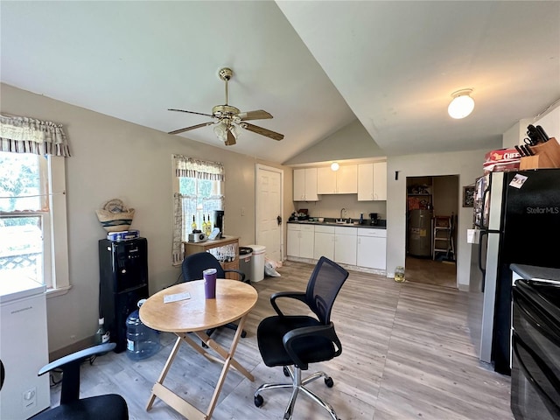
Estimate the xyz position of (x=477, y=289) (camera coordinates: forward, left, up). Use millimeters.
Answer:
(2260, -1986, -797)

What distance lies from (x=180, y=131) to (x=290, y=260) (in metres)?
4.16

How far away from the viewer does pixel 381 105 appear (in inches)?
89.7

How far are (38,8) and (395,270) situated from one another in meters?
5.25

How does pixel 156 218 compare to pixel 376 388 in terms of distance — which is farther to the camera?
pixel 156 218

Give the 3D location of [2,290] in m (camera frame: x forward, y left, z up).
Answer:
(1.44, 1.78, -0.52)

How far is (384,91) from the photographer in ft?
6.58

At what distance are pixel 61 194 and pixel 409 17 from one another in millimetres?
2980

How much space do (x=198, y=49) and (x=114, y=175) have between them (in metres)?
1.58

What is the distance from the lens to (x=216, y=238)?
11.4ft

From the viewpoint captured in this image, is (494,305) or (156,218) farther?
(156,218)

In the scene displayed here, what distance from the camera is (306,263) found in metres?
5.35

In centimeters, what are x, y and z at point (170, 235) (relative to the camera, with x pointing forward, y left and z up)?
(306, 150, -35)

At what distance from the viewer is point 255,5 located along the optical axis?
5.64 feet

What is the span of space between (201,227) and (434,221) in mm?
5506

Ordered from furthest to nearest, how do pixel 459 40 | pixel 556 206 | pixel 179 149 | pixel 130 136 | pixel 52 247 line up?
pixel 179 149 → pixel 130 136 → pixel 52 247 → pixel 556 206 → pixel 459 40

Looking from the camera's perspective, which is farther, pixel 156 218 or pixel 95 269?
pixel 156 218

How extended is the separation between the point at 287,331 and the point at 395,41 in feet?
6.85

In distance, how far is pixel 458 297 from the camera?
340 cm

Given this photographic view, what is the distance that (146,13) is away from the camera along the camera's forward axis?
159 cm

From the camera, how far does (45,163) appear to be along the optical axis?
78.8 inches

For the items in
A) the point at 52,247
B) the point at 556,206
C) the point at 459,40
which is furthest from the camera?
the point at 52,247

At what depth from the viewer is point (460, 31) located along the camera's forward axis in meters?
1.29
